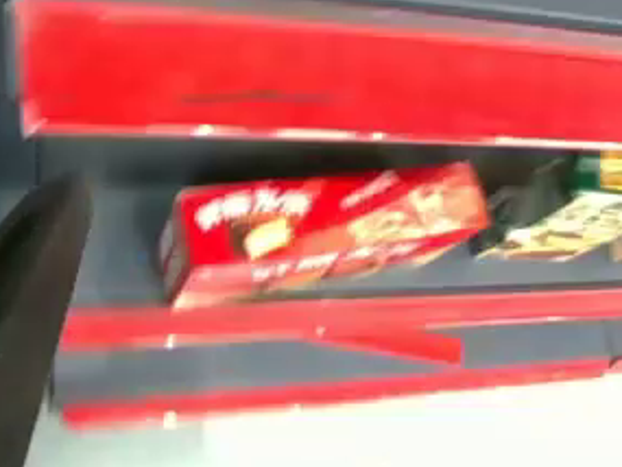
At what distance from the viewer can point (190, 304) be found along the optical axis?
55.7 cm

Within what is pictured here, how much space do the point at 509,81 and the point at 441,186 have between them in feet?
1.061

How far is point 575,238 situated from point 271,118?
505 mm

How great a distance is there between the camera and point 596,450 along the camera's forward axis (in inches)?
44.98

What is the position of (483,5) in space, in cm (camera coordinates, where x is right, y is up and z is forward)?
(5.3, 7.1, 21.8)

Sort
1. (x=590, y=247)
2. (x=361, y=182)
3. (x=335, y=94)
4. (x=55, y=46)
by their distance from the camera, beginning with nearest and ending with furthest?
(x=55, y=46)
(x=335, y=94)
(x=361, y=182)
(x=590, y=247)

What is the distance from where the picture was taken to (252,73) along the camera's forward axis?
206 millimetres

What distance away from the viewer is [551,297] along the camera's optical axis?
704mm

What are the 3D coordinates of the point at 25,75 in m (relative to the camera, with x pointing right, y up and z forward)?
(-0.076, 0.042, 0.188)

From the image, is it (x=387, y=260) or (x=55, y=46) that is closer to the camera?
(x=55, y=46)

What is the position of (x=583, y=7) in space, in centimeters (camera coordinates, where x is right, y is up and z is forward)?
(9.0, 7.4, 23.0)

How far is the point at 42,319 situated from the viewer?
102 millimetres

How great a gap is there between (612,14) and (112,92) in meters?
0.163

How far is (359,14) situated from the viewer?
206 mm

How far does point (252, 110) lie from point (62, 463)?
852 millimetres

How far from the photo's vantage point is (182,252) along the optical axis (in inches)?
19.34

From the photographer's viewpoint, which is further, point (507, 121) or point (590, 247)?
point (590, 247)

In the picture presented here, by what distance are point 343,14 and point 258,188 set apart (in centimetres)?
31.0

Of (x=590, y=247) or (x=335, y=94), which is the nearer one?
(x=335, y=94)

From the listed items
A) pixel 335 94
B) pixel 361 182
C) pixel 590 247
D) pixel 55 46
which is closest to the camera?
pixel 55 46

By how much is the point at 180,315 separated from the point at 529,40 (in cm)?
40.4

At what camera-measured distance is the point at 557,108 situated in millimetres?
246

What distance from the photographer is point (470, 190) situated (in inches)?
22.03
